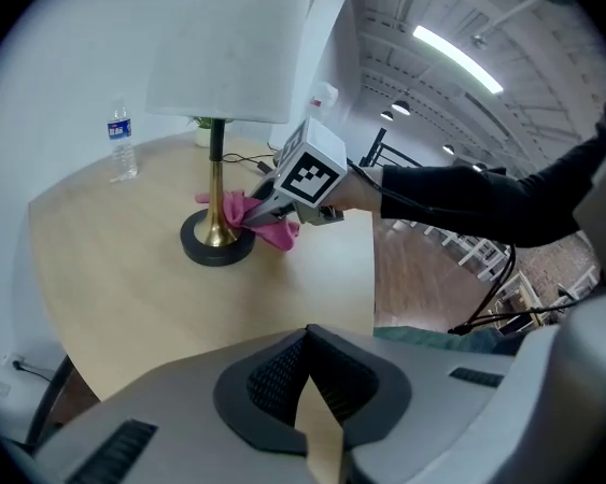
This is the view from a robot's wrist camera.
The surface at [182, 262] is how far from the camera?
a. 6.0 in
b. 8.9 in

b

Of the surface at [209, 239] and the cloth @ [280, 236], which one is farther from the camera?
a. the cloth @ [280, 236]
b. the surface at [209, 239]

a

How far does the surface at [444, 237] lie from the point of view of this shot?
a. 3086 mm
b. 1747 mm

a

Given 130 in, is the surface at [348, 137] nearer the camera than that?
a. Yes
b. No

b

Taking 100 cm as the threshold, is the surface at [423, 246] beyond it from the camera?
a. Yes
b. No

a

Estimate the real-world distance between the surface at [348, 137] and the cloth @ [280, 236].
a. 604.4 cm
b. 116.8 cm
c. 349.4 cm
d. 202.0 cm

a

